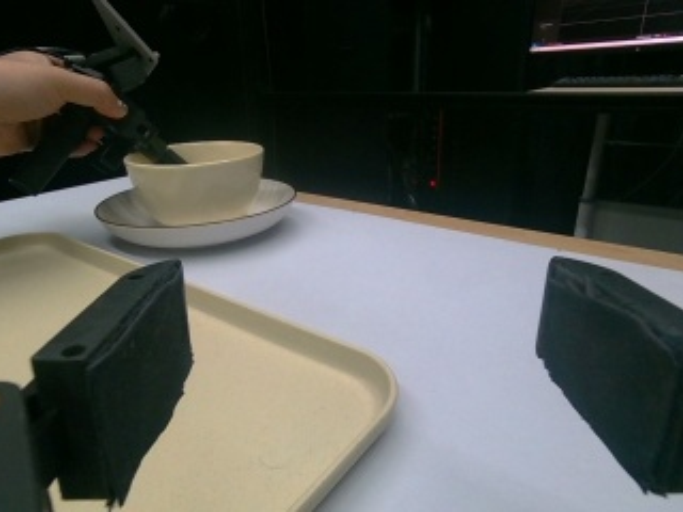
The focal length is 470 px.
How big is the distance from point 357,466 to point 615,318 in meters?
0.12

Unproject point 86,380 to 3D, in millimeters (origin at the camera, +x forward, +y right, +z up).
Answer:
(59, -33, -16)

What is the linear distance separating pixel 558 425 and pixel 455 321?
8.8cm

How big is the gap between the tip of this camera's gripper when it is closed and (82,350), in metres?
0.07

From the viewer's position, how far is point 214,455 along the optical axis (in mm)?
173

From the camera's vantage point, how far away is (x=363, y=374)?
0.696 ft

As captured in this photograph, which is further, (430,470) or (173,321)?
(430,470)

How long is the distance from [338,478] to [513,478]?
0.208 feet

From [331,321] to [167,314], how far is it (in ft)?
0.63

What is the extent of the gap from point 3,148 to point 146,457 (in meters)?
0.31

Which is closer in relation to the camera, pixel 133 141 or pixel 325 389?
pixel 325 389

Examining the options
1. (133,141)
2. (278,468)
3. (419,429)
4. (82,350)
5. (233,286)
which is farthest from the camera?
(133,141)

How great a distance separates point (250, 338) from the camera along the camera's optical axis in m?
0.25

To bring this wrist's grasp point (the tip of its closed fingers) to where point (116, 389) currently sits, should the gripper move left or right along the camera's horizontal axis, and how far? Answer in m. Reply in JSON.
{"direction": "left", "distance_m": 0.037}

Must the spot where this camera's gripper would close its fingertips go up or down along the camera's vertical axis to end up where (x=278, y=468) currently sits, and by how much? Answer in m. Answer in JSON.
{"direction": "down", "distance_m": 0.071}

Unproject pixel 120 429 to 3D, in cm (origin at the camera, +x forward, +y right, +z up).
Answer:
(6.6, -3.2, -2.5)

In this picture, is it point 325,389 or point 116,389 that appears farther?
point 325,389

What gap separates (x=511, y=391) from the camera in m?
0.21

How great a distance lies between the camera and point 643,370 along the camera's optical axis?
74 mm

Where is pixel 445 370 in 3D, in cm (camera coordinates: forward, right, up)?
(22.7, 5.0, -5.6)

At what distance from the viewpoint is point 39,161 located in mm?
369

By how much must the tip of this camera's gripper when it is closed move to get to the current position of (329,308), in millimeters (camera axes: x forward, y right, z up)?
(174, -12, -26)

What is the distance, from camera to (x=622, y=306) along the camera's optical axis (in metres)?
0.08

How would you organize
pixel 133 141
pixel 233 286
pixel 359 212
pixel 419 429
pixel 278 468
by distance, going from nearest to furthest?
pixel 278 468 < pixel 419 429 < pixel 233 286 < pixel 133 141 < pixel 359 212

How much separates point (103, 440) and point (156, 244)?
318mm

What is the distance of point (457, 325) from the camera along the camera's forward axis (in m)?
0.27

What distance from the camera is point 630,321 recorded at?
77mm
